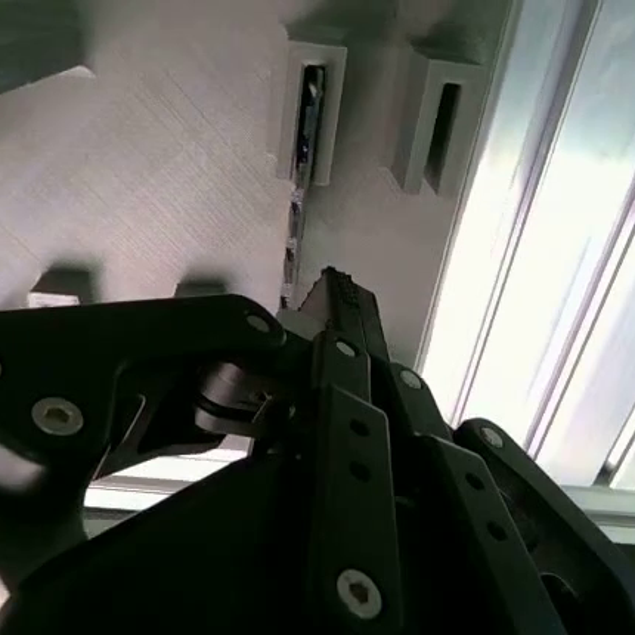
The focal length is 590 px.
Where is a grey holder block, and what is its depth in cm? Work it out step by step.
Pixel: (440, 117)
Opposite edges: (430, 182), (448, 58)
Apparent size = √((448 - 430)² + (182 - 58)²) = 125 px
Actual size ≈ 3.4 cm
Depth = focal length · actual size / apparent size = 590 · 3.4 / 125 = 16.0 cm
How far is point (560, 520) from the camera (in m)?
0.106
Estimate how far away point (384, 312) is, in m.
0.210
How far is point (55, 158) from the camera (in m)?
0.178
